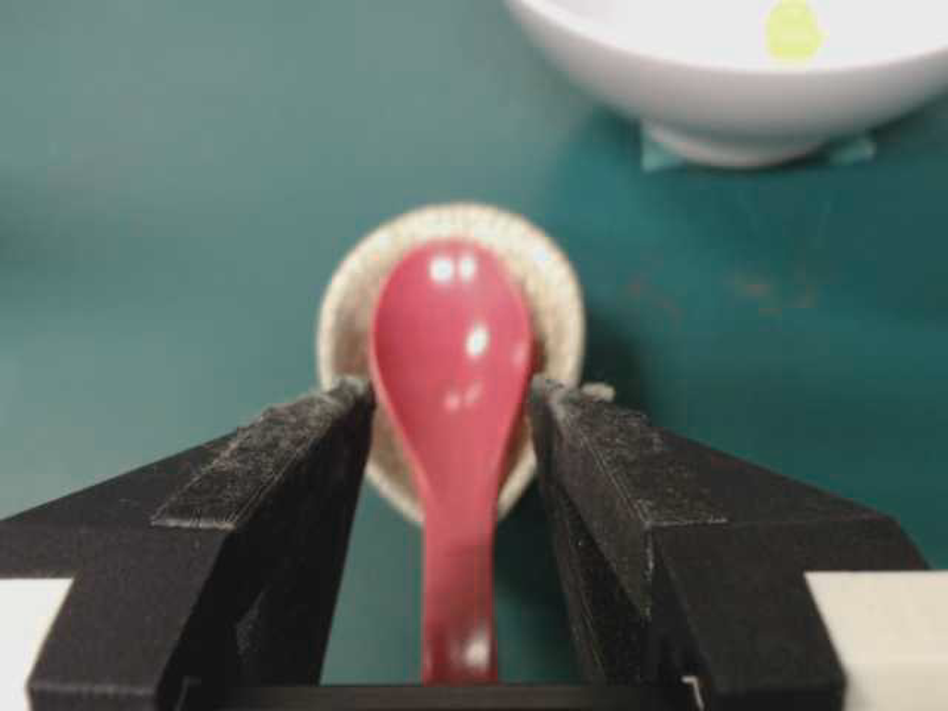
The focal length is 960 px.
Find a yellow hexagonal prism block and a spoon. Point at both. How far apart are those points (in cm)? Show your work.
Yellow hexagonal prism block: at (791, 27), depth ≈ 28.6 cm
Spoon: at (448, 400), depth ≈ 22.4 cm
Difference in the image plane ≈ 14.8 cm
Depth difference = 28.6 - 22.4 = 6.2 cm
Straight-line distance = sqrt(difference in the image plane^2 + depth difference^2) = sqrt(14.8^2 + 6.2^2) = 16.0 cm
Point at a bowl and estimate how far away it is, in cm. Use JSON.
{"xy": [741, 89], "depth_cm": 21.5}
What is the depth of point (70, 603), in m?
0.079
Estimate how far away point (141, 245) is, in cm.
29.9
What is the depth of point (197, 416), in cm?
25.8
